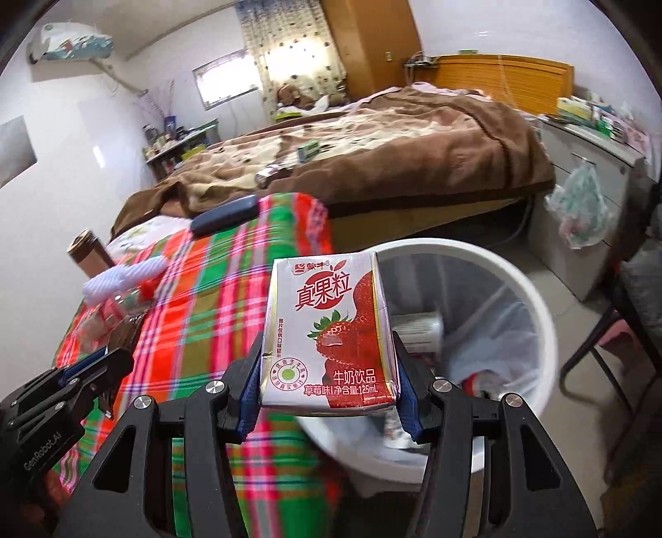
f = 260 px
> What's nearer the camera in this picture, the white trash bin @ (x=537, y=313) or pixel (x=285, y=171)?
the white trash bin @ (x=537, y=313)
> need distance the pink strawberry milk carton @ (x=326, y=327) to the white trash bin @ (x=537, y=313)
Give it in mm.
194 mm
> Tell me which of pixel (x=243, y=325) and pixel (x=382, y=342) is more distant from the lens.
pixel (x=243, y=325)
